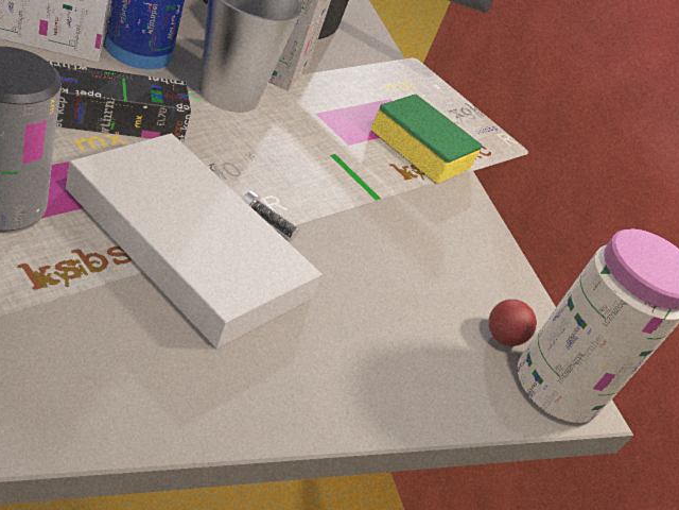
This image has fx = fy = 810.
the can at (4, 136) vs pixel (128, 63) nearer: the can at (4, 136)
the cup at (243, 49) camera depth: 30.0 in
camera range to the jar at (608, 324): 22.9 in
the bolt at (271, 215) distance from viewpoint: 27.4 in
